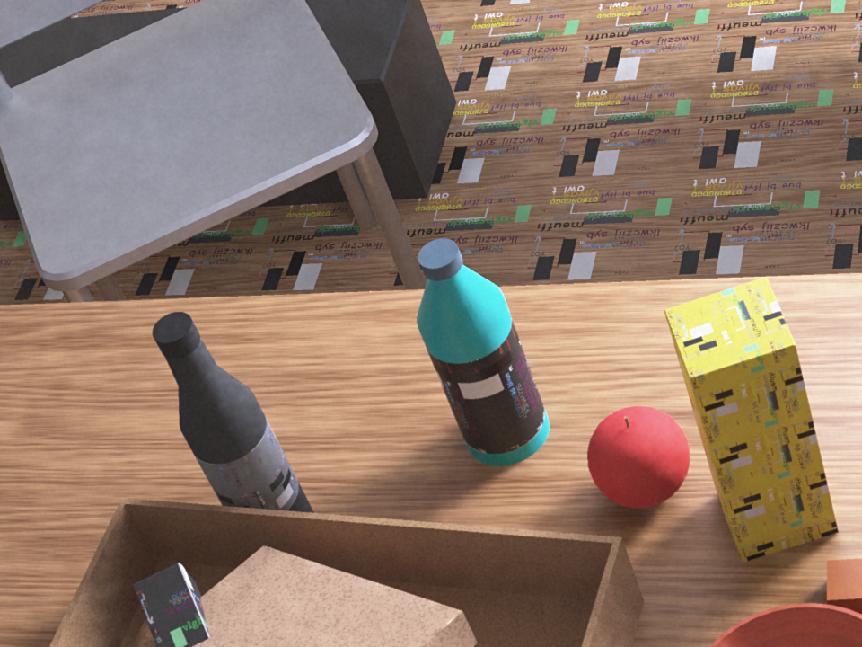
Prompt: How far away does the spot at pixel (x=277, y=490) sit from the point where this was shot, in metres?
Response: Approx. 1.56 meters.

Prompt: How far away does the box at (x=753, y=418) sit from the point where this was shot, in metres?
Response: Approx. 1.37 meters.

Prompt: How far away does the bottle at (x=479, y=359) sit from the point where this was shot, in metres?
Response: Approx. 1.51 meters.

